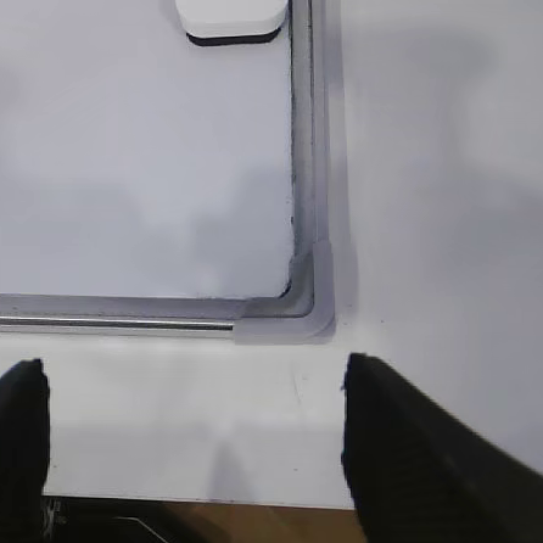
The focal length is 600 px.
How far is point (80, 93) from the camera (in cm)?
34.3
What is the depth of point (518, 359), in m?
0.277
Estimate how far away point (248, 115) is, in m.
0.327
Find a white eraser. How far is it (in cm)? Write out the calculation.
Position in the image: (211, 21)
Opposite edges: (182, 22), (283, 22)
Span in pixels = 283 - 182 = 101 px
True span: about 5.5 cm
Depth = focal length * true span / span in pixels = 600 * 5.5 / 101 = 32.7 cm
